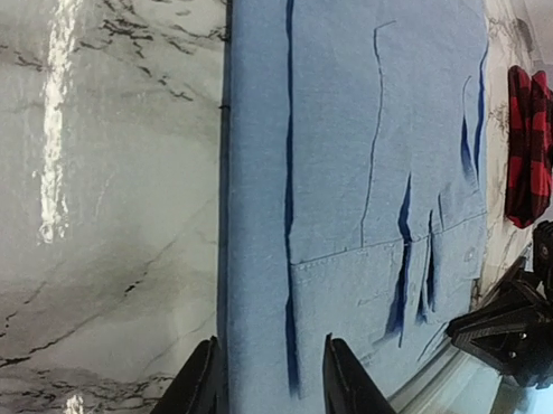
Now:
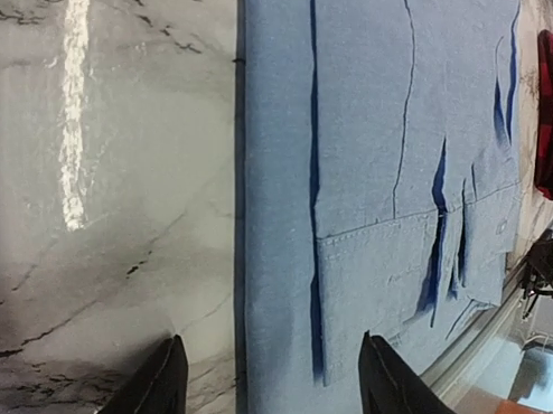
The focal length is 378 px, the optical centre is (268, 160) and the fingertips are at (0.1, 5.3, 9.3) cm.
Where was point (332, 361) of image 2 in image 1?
[306, 376]
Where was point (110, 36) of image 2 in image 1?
[115, 84]
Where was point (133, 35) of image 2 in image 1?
[135, 84]
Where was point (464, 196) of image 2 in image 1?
[431, 226]
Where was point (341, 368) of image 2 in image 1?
[315, 382]
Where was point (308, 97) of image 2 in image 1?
[284, 140]
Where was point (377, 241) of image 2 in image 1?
[346, 267]
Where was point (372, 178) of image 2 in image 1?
[341, 211]
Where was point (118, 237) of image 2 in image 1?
[118, 259]
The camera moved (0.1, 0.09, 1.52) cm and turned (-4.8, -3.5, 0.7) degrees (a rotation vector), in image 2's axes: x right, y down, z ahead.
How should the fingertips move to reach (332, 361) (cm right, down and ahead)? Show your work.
Match in image 1: (306, 376)
Lens distortion: too large to triangulate
Depth ~ 13.3 cm
Right of the camera ~ 2.5 cm
Down from the camera ~ 7.9 cm
Offset = (right, down, depth) - fingertips = (2.5, 7.9, 13.3) - (0.1, 5.3, 9.3) = (2.4, 2.6, 4.0) cm
Between the fingers? no
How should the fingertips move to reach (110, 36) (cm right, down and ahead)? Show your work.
Match in image 1: (115, 84)
Lens distortion: too large to triangulate
Depth ~ 7.7 cm
Right of the camera ~ -3.6 cm
Down from the camera ~ -2.8 cm
Offset = (right, down, depth) - fingertips = (-3.6, -2.8, 7.7) - (0.1, 5.3, 9.3) = (-3.7, -8.1, -1.6) cm
Between the fingers? no
